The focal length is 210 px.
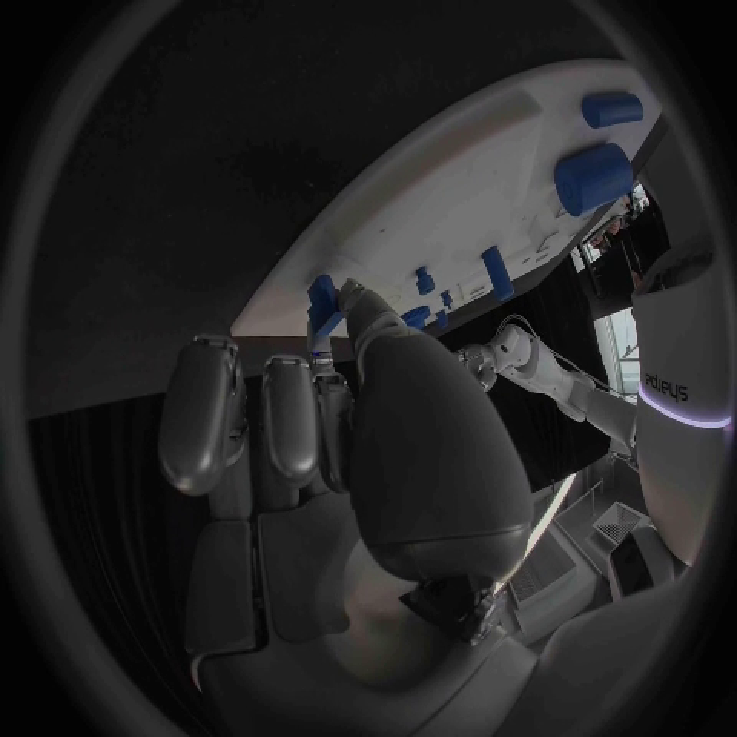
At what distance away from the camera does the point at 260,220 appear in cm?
8.2

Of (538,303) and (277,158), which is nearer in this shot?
(277,158)

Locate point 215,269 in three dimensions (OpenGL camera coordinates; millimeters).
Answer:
(-83, 44, -92)

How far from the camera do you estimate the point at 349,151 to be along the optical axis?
0.069m

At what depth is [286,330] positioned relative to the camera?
0.622 ft

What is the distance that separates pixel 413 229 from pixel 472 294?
25.7 cm

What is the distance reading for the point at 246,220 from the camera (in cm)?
7.8

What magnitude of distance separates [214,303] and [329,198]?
9.3 centimetres

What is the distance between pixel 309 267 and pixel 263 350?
13.1 cm

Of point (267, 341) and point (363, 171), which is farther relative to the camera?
point (267, 341)

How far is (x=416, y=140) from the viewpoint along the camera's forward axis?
6.6 cm

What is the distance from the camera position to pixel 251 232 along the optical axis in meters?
0.085

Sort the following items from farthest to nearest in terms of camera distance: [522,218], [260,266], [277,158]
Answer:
1. [522,218]
2. [260,266]
3. [277,158]

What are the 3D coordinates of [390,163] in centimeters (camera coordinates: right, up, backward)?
(1.2, 7.1, -7.3)

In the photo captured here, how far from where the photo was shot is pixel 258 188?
0.068 meters

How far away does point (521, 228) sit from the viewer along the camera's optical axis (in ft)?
0.510

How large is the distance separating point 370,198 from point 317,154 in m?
0.029

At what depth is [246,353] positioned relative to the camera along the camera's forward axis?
206mm

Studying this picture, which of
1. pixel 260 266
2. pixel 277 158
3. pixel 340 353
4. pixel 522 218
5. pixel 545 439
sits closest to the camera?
pixel 277 158

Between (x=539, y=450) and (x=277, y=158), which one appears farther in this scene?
(x=539, y=450)

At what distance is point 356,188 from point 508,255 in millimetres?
242

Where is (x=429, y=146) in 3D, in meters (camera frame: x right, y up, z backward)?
(0.028, 0.075, -0.065)
